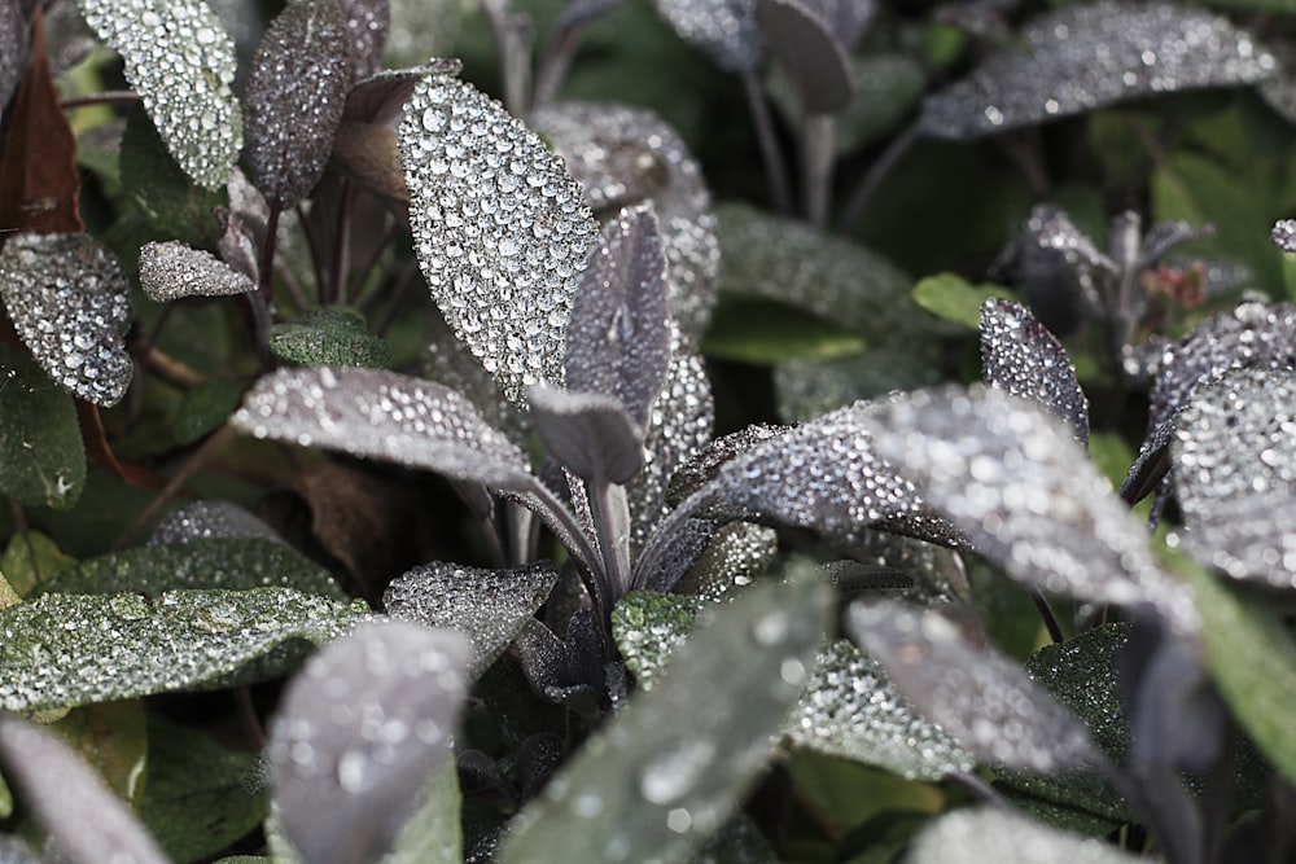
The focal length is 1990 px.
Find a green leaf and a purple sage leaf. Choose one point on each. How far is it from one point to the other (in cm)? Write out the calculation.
Green leaf: pixel (198, 569), depth ≈ 35.8 cm
Purple sage leaf: pixel (384, 424), depth ≈ 28.8 cm
Offset in the image plane ≈ 5.0 cm
Depth offset = 35.8 − 28.8 = 7.0 cm
Distance = √(offset in the image plane² + depth offset²) = √(5.0² + 7.0²) = 8.6 cm
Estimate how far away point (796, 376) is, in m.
0.435
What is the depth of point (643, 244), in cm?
31.4
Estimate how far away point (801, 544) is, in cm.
40.9
